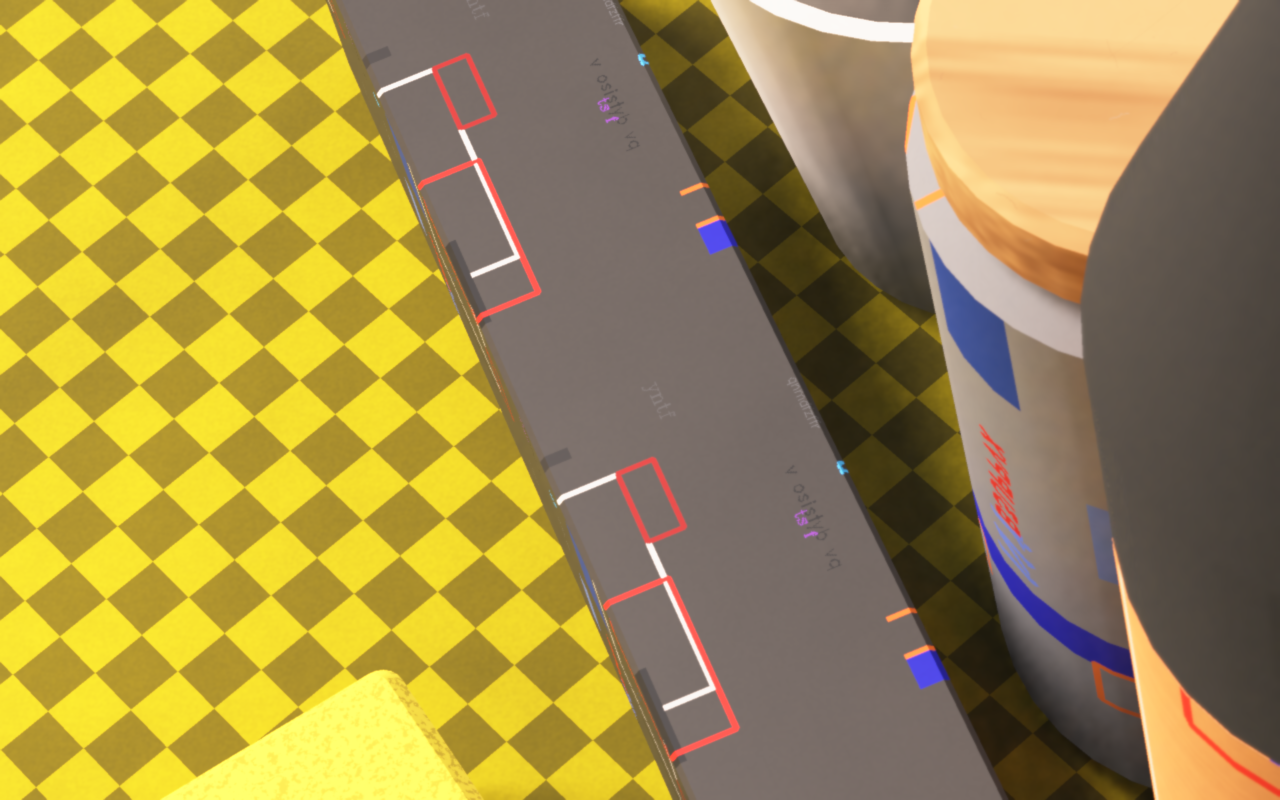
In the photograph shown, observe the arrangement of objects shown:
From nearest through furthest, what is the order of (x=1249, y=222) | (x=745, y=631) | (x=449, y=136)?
1. (x=1249, y=222)
2. (x=745, y=631)
3. (x=449, y=136)

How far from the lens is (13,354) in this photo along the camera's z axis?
729mm

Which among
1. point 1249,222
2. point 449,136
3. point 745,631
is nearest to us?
point 1249,222

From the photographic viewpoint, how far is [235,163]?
0.742 meters

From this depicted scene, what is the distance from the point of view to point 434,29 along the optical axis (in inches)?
27.06

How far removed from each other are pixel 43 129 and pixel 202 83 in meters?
0.026

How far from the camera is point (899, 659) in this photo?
2.029 ft

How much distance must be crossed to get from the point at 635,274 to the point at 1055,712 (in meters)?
0.082

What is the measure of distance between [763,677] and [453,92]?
0.354 feet

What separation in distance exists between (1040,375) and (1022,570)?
0.058 metres

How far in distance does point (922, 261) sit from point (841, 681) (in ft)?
0.300

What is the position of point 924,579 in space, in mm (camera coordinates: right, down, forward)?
(40, 25, 681)

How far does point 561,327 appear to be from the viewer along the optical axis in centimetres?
65.6

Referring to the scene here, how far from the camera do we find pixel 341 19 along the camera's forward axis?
702mm

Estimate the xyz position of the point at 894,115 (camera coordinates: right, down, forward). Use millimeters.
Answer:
(34, -38, 647)

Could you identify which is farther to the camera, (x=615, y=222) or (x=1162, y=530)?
(x=615, y=222)

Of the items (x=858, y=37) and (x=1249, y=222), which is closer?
(x=1249, y=222)

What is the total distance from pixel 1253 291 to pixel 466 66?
25.7cm

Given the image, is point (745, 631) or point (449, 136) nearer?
point (745, 631)

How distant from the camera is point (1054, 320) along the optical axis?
563mm

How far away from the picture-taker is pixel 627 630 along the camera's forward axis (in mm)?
628

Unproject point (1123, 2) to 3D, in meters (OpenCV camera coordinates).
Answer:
(0.057, -0.047, 0.564)

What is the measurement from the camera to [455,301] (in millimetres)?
710
